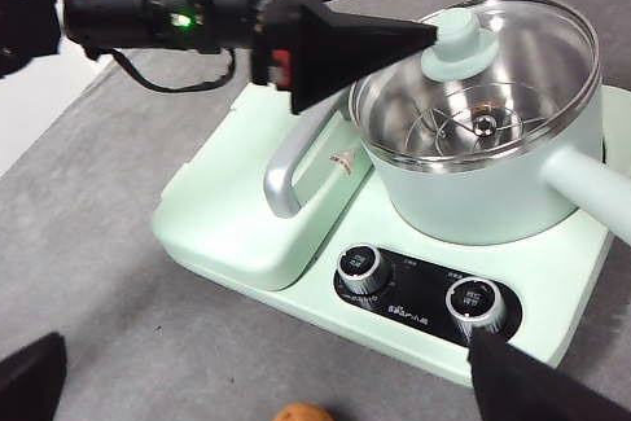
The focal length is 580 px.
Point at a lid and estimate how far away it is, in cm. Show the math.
Position in the image: (508, 75)
Opposite edges: (452, 7), (500, 156)
Span in the image = √((500 − 452)² + (156 − 7)²) = 157 px
True span ≈ 9.6 cm
Distance from the camera = focal length × true span / span in the image = 580 × 9.6 / 157 = 35.5 cm
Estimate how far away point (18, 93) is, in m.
1.50
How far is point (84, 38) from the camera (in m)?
0.33
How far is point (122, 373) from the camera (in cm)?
54.9
